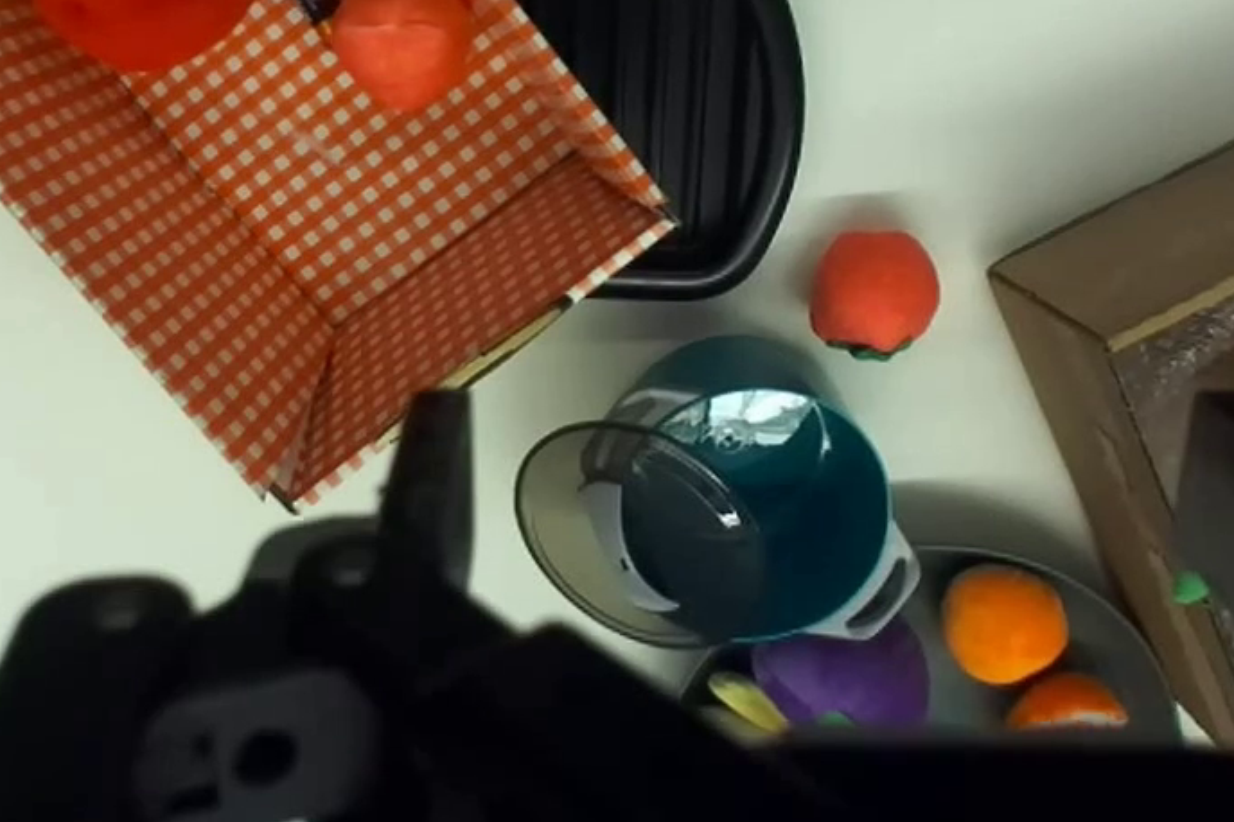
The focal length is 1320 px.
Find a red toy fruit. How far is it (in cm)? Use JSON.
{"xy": [872, 289], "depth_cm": 54.7}
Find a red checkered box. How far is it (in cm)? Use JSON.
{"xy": [79, 227], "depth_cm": 46.7}
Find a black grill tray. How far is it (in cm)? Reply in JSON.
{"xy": [733, 103], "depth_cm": 55.6}
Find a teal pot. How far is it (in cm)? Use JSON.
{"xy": [830, 505], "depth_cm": 57.8}
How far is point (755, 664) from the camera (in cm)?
58.8
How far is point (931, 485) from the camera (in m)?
0.619
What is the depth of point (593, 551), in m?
0.555
